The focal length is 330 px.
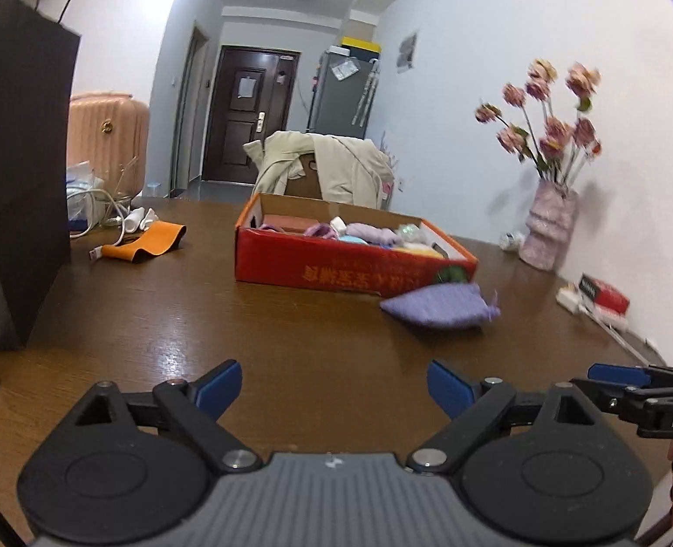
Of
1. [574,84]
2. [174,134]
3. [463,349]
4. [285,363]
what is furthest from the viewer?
[174,134]

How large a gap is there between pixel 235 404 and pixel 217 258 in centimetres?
27.1

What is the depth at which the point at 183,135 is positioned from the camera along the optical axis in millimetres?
3464

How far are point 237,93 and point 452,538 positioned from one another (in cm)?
503.0

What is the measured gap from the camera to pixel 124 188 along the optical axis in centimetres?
51.9

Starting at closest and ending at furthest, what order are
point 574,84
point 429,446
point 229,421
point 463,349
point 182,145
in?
point 429,446 → point 229,421 → point 463,349 → point 574,84 → point 182,145

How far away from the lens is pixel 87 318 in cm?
25.9

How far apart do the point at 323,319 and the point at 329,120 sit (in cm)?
298.1

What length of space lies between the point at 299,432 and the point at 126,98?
639mm

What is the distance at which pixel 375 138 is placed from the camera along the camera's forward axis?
2655 mm

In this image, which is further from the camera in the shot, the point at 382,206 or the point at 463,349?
the point at 382,206

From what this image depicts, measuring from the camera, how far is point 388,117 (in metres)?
2.376

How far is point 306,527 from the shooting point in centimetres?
3.8

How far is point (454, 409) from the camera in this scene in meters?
0.113

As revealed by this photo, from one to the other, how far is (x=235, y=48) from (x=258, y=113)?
1110mm

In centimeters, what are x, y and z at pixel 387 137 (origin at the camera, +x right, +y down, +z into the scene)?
(39.4, -106.5, 237.4)

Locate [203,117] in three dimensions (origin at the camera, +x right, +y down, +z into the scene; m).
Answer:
(-1.871, -2.213, 3.931)

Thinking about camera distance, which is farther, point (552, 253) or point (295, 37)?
point (295, 37)

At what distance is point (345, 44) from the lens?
2.674 m

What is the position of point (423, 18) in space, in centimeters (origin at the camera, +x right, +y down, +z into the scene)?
(61.5, -182.9, 172.9)

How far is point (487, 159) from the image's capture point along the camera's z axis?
115.8 centimetres

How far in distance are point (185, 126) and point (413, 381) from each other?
4.171 metres
